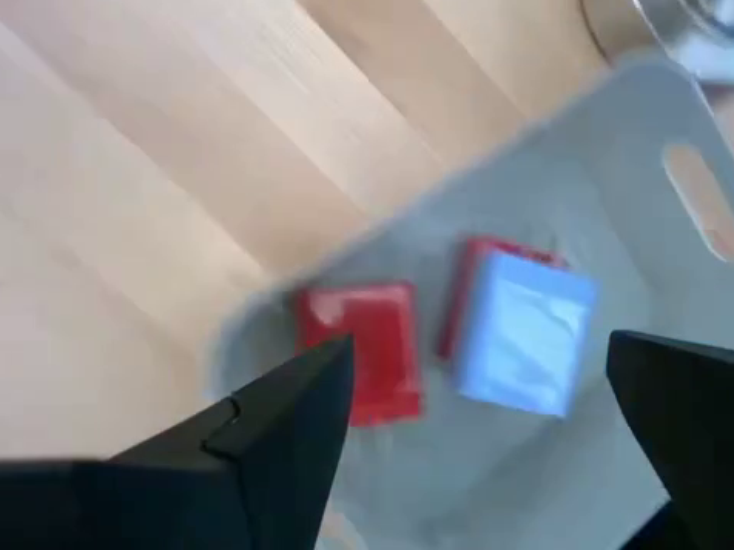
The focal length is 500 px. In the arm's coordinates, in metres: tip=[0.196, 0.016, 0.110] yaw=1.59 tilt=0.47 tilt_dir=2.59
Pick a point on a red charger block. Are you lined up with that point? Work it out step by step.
Red charger block: pixel (369, 311)
Where the gripper would land: (406, 322)
Gap right in the picture ≈ -0.015 m
Gap up in the picture ≈ 0.004 m
Picture right, in the arm's axes = (cos(yaw), sin(yaw)) = (cos(1.59), sin(1.59)) = (-0.019, 1.000)
Picture up, in the arm's axes = (-sin(yaw), cos(yaw)) = (-1.000, -0.019)
Move = gap right · picture right + gap up · picture up = -0.015 · (-0.019, 1.000) + 0.004 · (-1.000, -0.019) = (-0.004, -0.015) m
Goal = tip + move = (0.196, 0.016) + (-0.004, -0.015) = (0.192, 0.001) m
Distance to move = √((-0.004)² + (-0.015)²) = 0.016 m
Lined up (within 0.02 m)? 0.016 < 0.02, so yes
